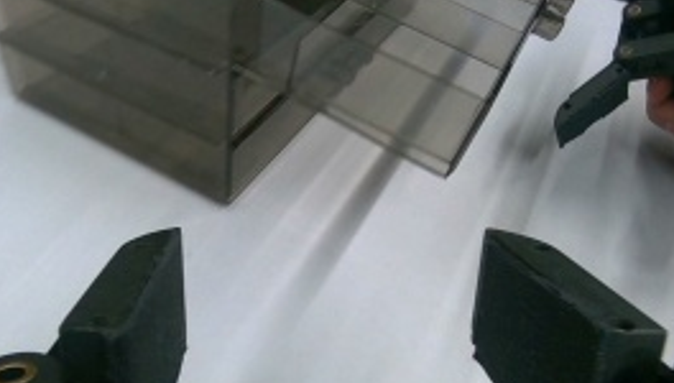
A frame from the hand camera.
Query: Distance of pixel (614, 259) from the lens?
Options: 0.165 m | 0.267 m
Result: 0.267 m
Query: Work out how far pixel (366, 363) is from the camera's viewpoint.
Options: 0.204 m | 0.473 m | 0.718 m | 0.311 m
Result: 0.204 m
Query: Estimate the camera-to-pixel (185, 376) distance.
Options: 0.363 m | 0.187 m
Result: 0.187 m
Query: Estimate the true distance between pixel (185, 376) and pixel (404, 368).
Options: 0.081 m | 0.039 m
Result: 0.081 m
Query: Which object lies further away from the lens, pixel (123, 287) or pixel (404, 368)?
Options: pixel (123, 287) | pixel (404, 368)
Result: pixel (404, 368)
